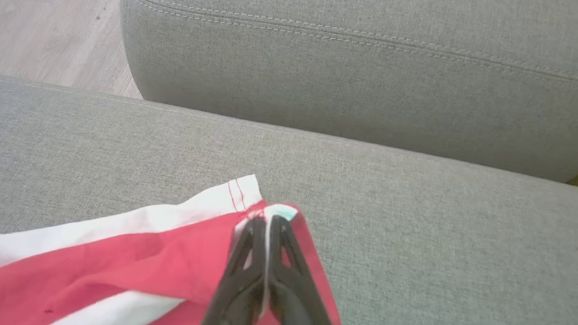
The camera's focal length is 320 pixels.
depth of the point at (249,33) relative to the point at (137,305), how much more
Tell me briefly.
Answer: The gap is 18.4 centimeters.
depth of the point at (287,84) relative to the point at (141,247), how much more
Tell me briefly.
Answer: The gap is 18.2 centimeters.
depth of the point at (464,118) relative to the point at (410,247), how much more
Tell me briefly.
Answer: The gap is 14.8 centimeters.
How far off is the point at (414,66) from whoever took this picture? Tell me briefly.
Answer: 31.1 centimeters, roughly.
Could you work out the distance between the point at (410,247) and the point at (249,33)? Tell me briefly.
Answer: The distance is about 24.6 centimeters.
